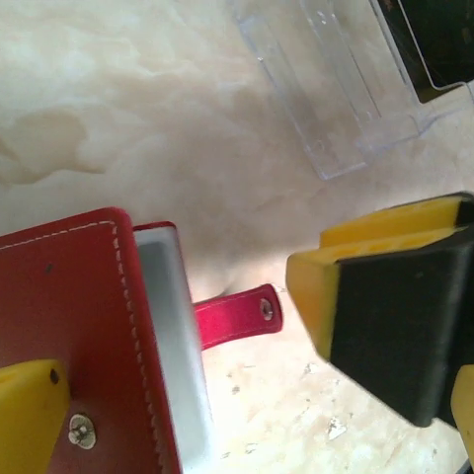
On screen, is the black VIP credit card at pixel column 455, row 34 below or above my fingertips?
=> above
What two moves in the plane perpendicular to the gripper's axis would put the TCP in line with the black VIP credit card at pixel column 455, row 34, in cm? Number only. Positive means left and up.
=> [-10.4, 8.1]
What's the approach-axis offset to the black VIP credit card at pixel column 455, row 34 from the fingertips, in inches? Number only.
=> 6.5
